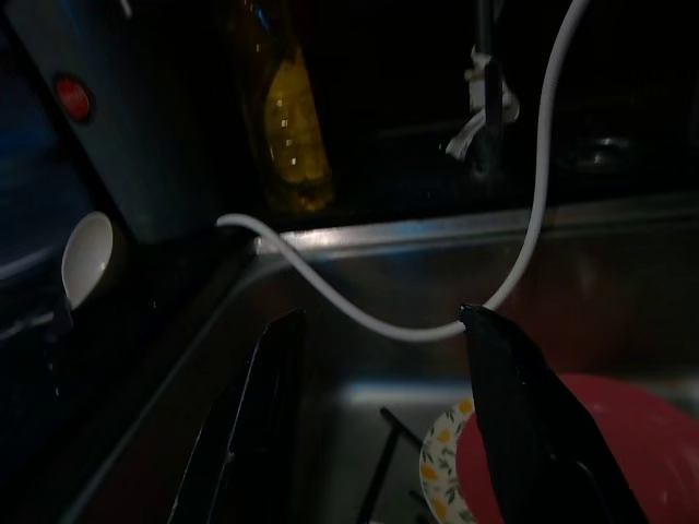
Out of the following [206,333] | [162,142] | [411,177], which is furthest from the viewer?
[411,177]

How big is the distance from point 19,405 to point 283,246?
0.810 ft

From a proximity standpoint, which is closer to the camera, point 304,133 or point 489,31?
point 489,31

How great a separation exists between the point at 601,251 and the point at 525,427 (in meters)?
0.382

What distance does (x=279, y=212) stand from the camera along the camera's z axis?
0.493m

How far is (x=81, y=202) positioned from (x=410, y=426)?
0.469m

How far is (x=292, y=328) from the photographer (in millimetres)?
93

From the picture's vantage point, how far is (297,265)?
442 mm

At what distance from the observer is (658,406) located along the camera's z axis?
40.8cm

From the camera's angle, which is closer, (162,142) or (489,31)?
(489,31)

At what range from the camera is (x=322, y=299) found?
1.493 feet

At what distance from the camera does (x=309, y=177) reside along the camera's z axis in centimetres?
47.5

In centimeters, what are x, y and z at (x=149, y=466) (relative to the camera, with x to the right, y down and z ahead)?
(-13.3, 14.3, 29.4)

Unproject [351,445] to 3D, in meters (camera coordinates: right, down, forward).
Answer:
(0.003, 0.206, 0.470)

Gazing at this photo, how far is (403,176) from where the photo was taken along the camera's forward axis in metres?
0.491

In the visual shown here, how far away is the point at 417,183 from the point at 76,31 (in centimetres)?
33.8

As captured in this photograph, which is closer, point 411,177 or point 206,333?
point 206,333

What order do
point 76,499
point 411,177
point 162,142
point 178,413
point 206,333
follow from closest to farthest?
point 76,499 → point 178,413 → point 206,333 → point 162,142 → point 411,177

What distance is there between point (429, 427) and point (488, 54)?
374mm

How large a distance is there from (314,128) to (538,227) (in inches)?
9.35

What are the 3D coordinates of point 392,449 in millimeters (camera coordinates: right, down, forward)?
(46, 205, 457)

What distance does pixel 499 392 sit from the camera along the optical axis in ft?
0.276

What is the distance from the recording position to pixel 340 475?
44.3 centimetres
